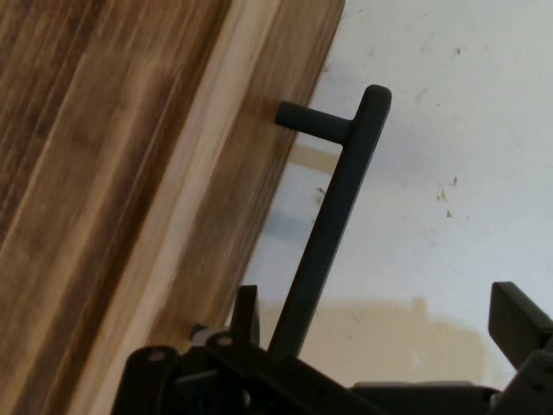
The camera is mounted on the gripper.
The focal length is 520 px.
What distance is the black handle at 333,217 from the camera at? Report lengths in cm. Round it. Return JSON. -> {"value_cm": 26}
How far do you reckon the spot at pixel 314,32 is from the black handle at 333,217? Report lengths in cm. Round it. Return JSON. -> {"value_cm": 12}
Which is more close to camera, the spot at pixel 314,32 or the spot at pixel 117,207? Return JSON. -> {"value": "spot at pixel 117,207"}
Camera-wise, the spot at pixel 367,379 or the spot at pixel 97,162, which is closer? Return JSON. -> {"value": "spot at pixel 97,162"}
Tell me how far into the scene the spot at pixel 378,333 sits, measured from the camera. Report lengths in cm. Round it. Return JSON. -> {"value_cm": 32}
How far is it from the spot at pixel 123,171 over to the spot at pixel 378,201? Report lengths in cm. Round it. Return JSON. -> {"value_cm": 17}
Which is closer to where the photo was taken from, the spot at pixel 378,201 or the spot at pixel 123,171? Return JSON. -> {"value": "spot at pixel 123,171"}
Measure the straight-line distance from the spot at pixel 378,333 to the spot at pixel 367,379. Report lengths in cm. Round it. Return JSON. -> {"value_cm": 3}
